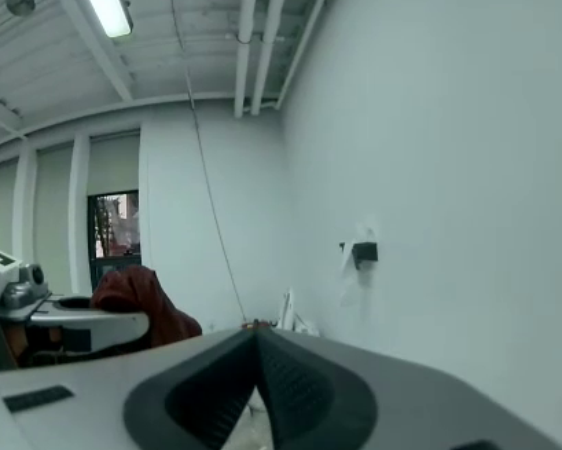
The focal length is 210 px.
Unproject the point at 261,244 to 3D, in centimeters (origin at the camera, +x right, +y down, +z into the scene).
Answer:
(-18.7, 19.1, 202.5)

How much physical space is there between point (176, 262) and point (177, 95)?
178.1 centimetres

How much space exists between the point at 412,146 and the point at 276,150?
1667mm

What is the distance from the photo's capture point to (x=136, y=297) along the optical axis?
155 mm

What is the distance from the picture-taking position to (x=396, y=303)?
83.6cm

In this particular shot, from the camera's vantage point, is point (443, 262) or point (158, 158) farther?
point (158, 158)

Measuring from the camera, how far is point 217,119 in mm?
2103

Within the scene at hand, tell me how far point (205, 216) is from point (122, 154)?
4.393 feet

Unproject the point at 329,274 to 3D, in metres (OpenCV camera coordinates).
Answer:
(0.342, 0.347, 1.433)

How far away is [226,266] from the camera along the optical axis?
6.329 ft

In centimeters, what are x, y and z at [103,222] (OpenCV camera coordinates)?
(-204.6, -3.2, 189.4)

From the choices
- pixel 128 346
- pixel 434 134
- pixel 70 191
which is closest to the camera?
pixel 128 346

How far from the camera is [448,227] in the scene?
0.593m

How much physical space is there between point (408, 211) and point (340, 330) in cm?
93.5

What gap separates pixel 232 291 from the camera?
75.19 inches

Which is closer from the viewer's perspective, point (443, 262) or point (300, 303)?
point (443, 262)

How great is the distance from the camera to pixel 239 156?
209.7cm

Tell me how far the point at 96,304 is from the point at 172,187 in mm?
2063

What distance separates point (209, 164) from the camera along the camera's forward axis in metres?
2.022

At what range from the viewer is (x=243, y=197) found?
2053mm

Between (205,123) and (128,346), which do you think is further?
(205,123)

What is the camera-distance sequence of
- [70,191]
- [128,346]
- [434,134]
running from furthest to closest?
[70,191], [434,134], [128,346]

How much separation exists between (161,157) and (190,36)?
4.020ft
